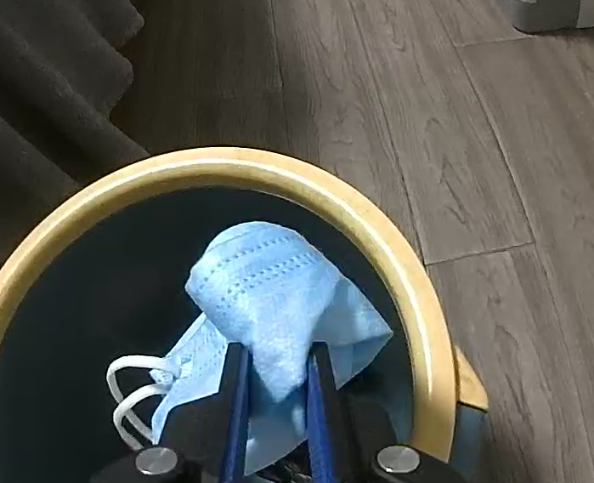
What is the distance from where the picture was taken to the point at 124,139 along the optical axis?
1.513ft

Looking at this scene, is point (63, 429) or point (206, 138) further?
point (206, 138)

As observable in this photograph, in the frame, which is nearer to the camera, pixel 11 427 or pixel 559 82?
pixel 11 427

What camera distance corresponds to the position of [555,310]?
1.472 feet

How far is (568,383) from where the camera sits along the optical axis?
0.413 meters

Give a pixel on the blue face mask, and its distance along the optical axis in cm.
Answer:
(276, 326), 11.8 cm

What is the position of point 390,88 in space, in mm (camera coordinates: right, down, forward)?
(118, -190, 629)

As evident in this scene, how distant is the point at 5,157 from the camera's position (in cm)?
37.5

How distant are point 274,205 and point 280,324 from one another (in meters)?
0.161

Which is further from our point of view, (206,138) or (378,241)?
(206,138)

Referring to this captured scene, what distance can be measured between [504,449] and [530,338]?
0.344ft

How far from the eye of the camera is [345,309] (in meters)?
0.126

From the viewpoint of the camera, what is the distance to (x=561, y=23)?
61.0cm

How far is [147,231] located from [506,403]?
0.333 meters

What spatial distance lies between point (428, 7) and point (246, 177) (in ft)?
1.881

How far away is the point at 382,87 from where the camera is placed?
63.4cm

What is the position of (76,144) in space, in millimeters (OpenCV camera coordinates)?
(-193, -84, 424)

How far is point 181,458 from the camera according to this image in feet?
0.253
